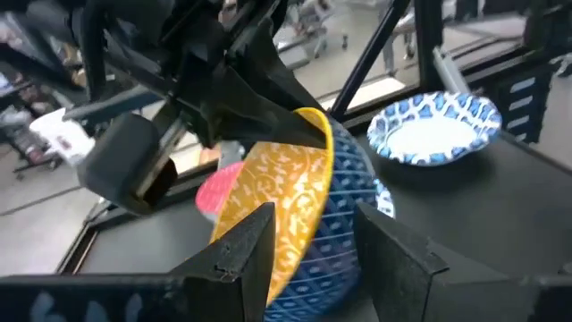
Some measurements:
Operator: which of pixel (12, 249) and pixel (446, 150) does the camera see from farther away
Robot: Pixel (12, 249)
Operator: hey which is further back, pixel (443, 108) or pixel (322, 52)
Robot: Pixel (322, 52)
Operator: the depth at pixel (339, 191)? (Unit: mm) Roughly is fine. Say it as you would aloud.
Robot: One hundred fifteen millimetres
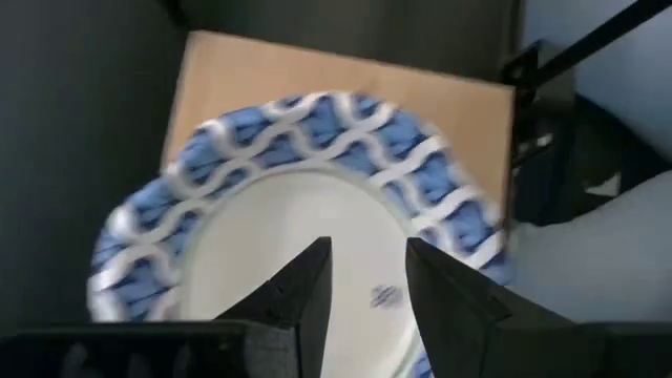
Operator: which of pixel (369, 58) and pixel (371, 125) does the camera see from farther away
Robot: Pixel (369, 58)
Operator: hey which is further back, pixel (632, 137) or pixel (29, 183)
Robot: Pixel (632, 137)
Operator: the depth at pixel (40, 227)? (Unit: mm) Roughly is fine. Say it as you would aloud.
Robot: Two hundred twenty-one millimetres
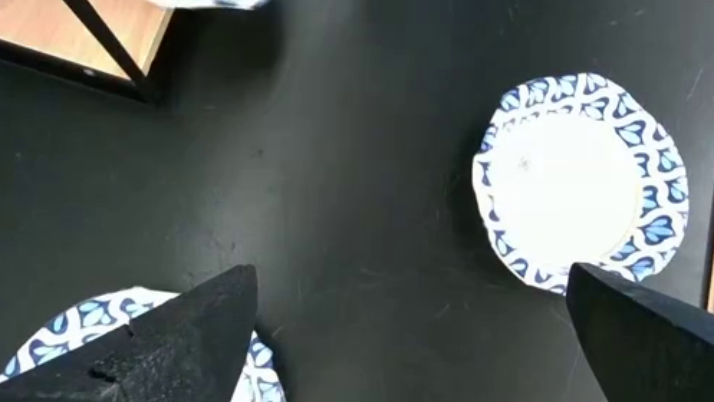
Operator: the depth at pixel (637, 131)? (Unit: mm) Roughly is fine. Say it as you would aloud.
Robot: Three hundred eighty-six millimetres
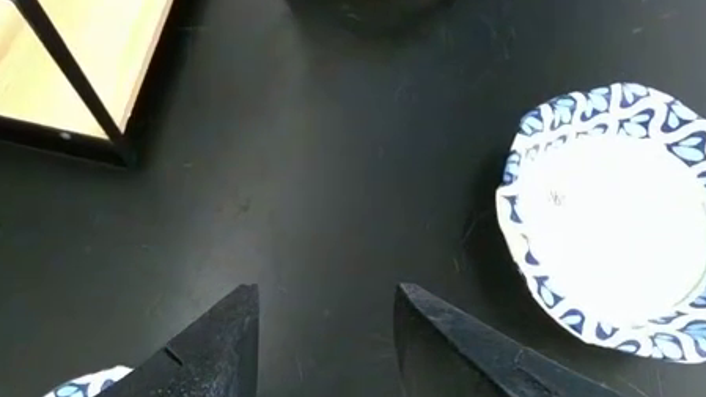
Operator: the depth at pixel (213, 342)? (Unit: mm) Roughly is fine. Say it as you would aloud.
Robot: Seventy-four millimetres
